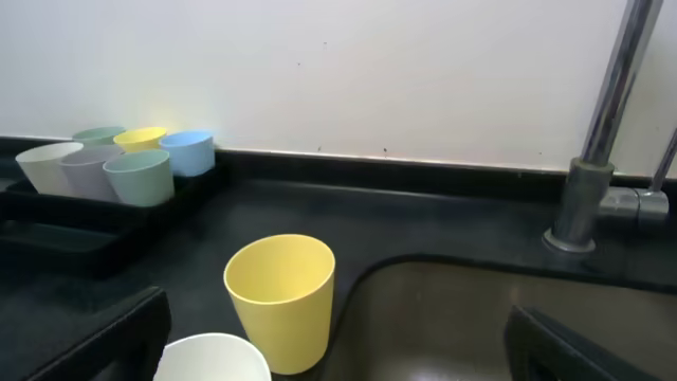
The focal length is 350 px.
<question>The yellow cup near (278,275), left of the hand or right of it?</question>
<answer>left</answer>
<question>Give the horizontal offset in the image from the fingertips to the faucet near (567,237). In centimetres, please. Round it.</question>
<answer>24 right</answer>
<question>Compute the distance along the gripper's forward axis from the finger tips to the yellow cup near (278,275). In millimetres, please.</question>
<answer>134</answer>
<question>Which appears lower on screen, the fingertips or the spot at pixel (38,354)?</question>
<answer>the spot at pixel (38,354)</answer>
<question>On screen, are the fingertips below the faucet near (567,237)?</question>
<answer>yes</answer>
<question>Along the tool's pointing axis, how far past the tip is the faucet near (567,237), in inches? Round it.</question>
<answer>10</answer>
